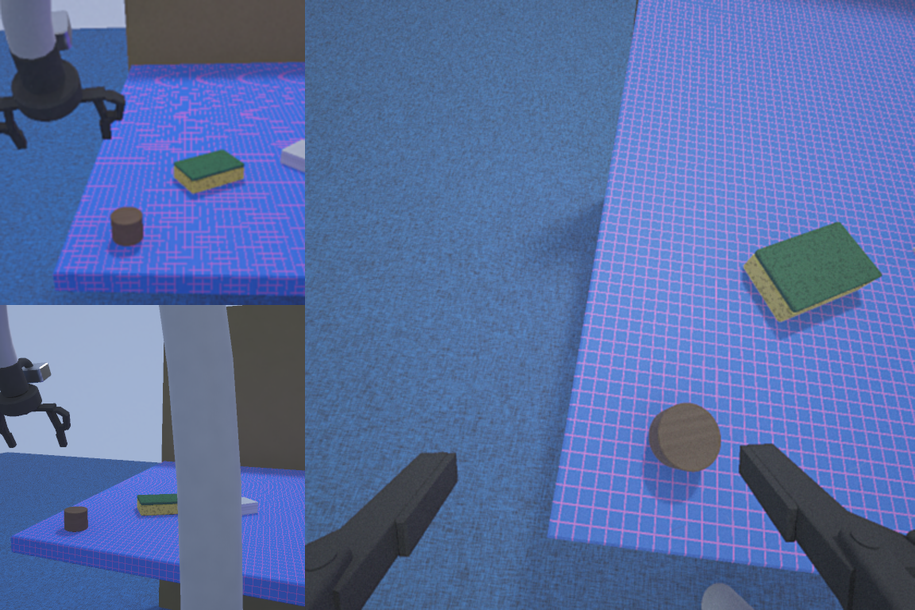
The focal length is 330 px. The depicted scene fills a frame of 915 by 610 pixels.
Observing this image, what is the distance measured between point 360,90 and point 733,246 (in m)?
1.674

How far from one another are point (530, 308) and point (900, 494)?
0.875 meters

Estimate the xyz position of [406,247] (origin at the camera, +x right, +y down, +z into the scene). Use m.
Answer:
(-0.638, -0.180, 1.031)

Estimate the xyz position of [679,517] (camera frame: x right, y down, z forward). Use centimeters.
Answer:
(4.7, 14.5, 22.4)

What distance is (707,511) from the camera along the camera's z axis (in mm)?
226

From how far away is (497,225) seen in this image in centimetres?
108.8

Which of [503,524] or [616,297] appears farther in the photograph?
[503,524]

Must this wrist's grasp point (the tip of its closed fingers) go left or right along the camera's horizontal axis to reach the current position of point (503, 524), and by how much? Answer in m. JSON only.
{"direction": "left", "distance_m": 0.244}

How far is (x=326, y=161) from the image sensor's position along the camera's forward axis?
1.141 metres

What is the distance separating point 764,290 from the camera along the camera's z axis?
28.9cm

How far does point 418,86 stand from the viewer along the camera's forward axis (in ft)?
4.351

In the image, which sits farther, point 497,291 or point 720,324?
point 497,291

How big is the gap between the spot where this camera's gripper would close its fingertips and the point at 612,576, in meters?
0.851

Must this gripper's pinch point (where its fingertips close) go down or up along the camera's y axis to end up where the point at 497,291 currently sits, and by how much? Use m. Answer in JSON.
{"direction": "up", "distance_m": 0.089}

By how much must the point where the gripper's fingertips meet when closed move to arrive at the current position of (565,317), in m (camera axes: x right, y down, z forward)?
(-0.132, -0.011, 0.878)

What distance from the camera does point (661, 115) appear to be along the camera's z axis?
385 mm

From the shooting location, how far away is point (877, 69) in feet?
1.496

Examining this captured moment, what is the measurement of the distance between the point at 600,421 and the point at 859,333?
24.0cm

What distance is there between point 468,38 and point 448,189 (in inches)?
34.44

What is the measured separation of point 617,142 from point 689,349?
242 mm

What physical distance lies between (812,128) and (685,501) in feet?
1.417

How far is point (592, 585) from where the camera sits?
28.72 inches

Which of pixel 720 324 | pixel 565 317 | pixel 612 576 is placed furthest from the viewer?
pixel 565 317

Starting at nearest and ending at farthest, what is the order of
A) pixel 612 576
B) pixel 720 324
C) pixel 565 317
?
pixel 720 324
pixel 612 576
pixel 565 317

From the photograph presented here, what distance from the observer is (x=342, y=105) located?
1.254 m

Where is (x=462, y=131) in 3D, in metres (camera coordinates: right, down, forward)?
(-0.561, -0.660, 1.247)
